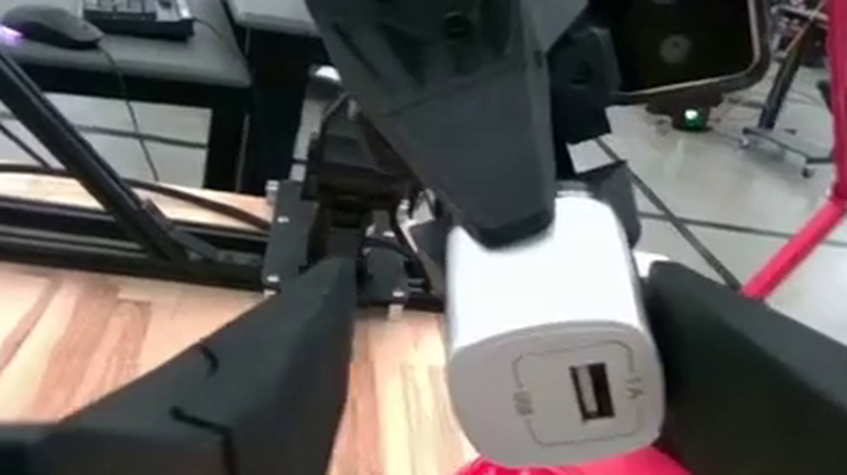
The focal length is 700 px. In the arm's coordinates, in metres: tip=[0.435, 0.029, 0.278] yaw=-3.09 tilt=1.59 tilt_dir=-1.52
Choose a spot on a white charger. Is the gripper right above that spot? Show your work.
White charger: at (544, 325)
Spot straight below the gripper: (504, 287)
Offset right in the image: about 0.003 m
Offset up in the image: about -0.015 m
Image right, in the arm's axes = (cos(yaw), sin(yaw)) = (cos(-3.09), sin(-3.09)) = (-0.999, -0.052)
Image up, in the arm's axes = (-sin(yaw), cos(yaw)) = (0.052, -0.999)
Move = offset right * image right + offset up * image up = 0.003 * (-0.999, -0.052) + (-0.015) * (0.052, -0.999) = (-0.004, 0.015) m
Goal = tip + move = (0.435, 0.029) + (-0.004, 0.015) = (0.431, 0.044) m
Distance to move = sqrt((-0.004)^2 + 0.015^2) = 0.016 m
Lined up (within 0.02 m)? 0.016 < 0.02, so yes
